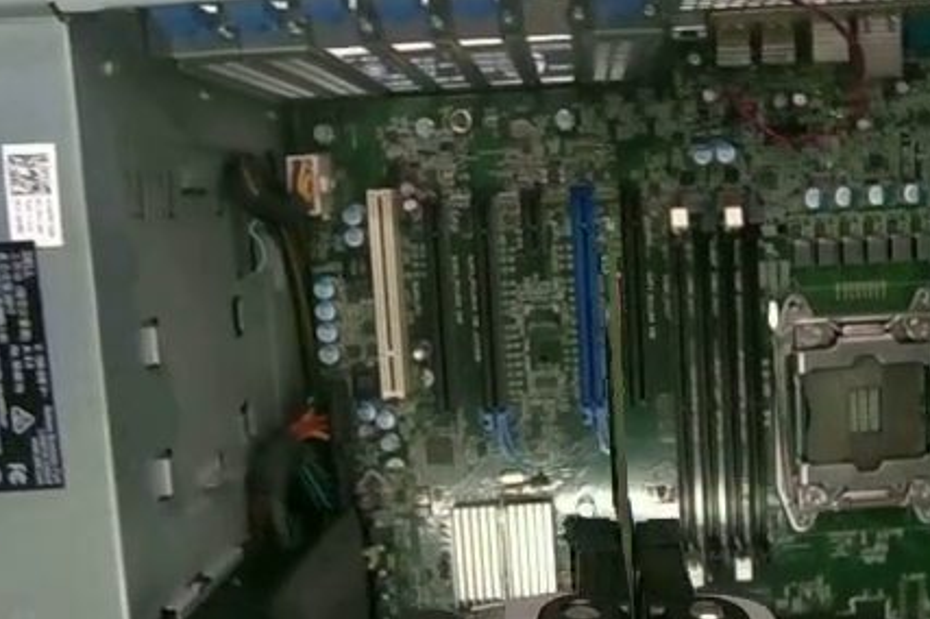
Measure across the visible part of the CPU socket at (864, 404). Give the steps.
Actual size ~ 8.3 cm
Endpoints: (860, 317), (869, 507)
Size in the image = sqrt((869 - 860)**2 + (507 - 317)**2) = 190 px
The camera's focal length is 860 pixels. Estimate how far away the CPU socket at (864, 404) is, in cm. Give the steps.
Distance = focal length * actual size / size in the image = 860 * 8.3 / 190 = 37.6 cm
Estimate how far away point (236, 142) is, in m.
0.312
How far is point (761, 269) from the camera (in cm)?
36.5
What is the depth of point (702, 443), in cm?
37.0
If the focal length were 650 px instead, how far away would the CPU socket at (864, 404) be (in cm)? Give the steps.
Distance = focal length * actual size / size in the image = 650 * 8.3 / 190 = 28.4 cm
